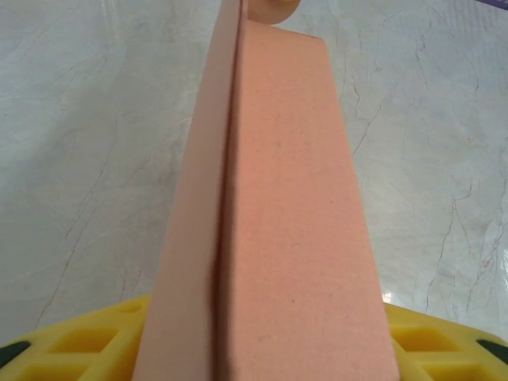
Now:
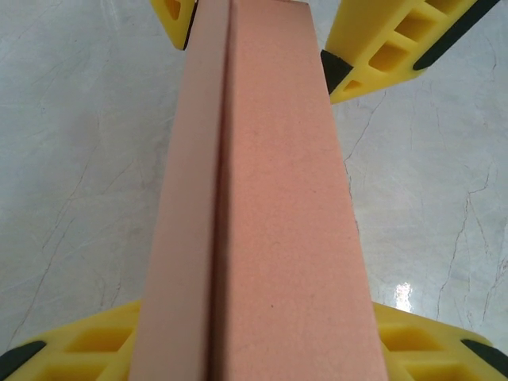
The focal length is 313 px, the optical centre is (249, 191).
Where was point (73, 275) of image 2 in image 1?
[96, 262]
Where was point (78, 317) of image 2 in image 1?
[102, 300]
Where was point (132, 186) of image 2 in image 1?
[149, 182]
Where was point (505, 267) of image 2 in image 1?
[485, 267]
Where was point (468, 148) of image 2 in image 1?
[454, 160]
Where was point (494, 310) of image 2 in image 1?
[475, 304]
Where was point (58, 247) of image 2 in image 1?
[81, 235]
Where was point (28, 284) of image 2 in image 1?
[54, 268]
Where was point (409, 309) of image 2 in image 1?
[402, 302]
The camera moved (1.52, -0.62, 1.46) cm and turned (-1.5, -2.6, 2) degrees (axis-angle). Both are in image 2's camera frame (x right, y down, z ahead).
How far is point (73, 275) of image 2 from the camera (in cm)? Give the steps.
Match in image 1: (96, 262)
Lens distortion: small
Corrected for the turn = (96, 262) rotated by (1.5, 2.6, -2) degrees = (116, 257)
Disparity in x = 116 - 73 = 43 px
Pixels from centre = 116 - 249 = -133 px
Depth = (focal length * move right - pixels from centre * move ahead) / disparity = (313 * 1.52 - (-133) * 1.46) / 43 = (475.76 - (-194.18)) / 43 = 669.94 / 43 = 15.6 cm
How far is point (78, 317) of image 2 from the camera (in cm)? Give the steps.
Match in image 1: (102, 300)
Lens distortion: small
Corrected for the turn = (102, 300) rotated by (1.5, 2.6, -2) degrees = (124, 294)
Disparity in x = 124 - 78 = 46 px
Pixels from centre = 124 - 249 = -125 px
Depth = (focal length * move right - pixels from centre * move ahead) / disparity = (313 * 1.52 - (-125) * 1.46) / 46 = (475.76 - (-182.5)) / 46 = 658.26 / 46 = 14.3 cm
